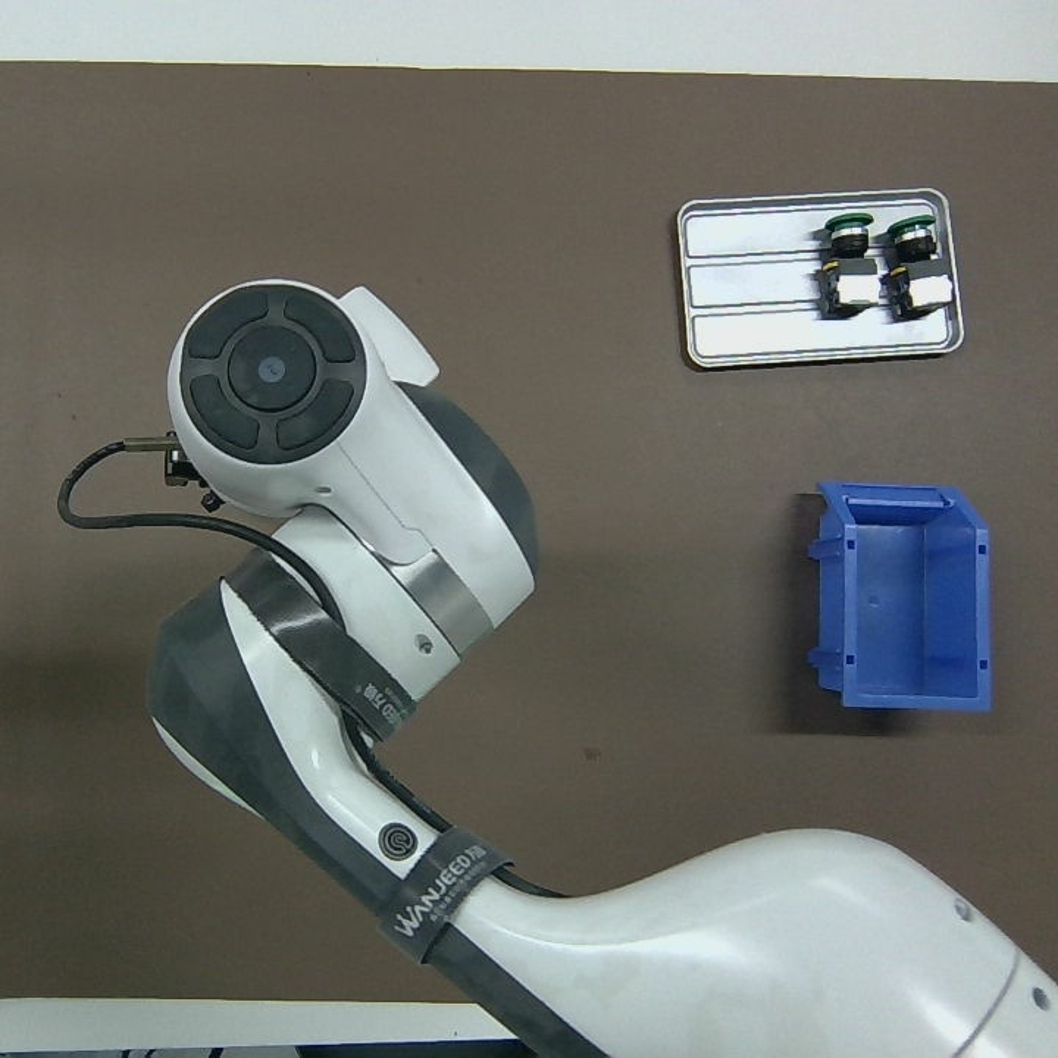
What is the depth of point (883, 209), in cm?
87.4
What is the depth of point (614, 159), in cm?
88.3
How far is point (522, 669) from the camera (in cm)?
84.3
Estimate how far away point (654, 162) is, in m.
0.882
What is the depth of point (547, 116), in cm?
88.4
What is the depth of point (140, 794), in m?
0.837
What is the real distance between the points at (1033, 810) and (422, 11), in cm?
86.1
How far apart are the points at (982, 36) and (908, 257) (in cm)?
23.3
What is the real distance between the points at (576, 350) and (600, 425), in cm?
6.8
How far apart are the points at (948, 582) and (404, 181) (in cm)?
56.4
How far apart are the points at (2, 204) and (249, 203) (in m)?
0.215
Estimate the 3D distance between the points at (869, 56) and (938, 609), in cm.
48.8
